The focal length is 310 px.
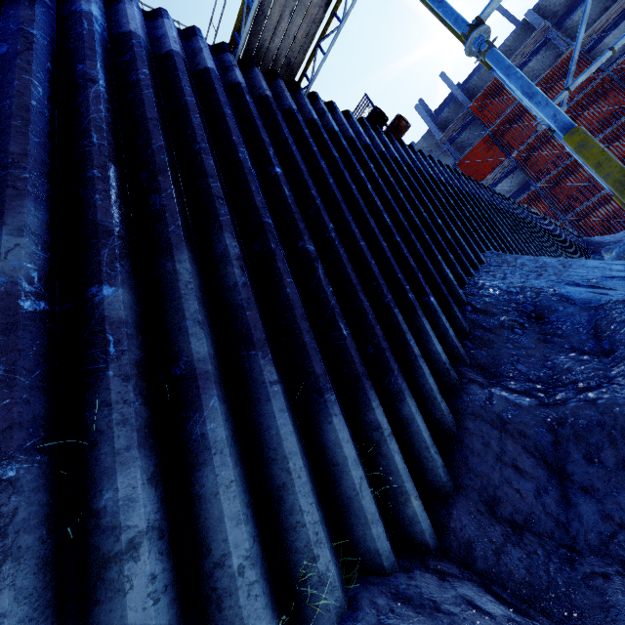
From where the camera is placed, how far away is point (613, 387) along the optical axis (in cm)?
300

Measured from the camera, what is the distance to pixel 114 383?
185cm

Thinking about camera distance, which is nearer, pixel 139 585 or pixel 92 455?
pixel 139 585

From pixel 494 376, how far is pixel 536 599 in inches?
93.0

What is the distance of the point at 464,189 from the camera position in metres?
9.59

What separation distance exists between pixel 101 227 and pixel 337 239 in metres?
2.56

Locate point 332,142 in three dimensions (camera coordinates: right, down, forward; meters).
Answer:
(0.38, -3.28, 6.01)

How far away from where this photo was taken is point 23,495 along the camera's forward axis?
1.45 m

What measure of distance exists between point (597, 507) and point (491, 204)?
33.8ft

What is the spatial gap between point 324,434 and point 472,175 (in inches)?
1493

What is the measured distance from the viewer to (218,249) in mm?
2928

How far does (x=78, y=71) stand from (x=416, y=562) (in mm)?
5356

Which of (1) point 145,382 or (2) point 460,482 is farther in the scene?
(2) point 460,482

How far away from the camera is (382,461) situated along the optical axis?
269 centimetres

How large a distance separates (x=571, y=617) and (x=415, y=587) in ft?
2.92

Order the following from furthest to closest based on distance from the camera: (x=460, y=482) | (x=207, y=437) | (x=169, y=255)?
(x=460, y=482), (x=169, y=255), (x=207, y=437)

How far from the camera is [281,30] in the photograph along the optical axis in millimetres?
5551

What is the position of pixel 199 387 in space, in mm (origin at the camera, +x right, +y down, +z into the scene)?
(-760, 503, 2105)

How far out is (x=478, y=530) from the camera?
248 centimetres

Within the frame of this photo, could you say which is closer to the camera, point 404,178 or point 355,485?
point 355,485

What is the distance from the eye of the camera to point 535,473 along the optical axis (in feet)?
8.86

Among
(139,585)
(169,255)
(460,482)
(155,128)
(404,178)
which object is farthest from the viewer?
(404,178)

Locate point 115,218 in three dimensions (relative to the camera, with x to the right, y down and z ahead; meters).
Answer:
(-1.55, -0.74, 2.46)
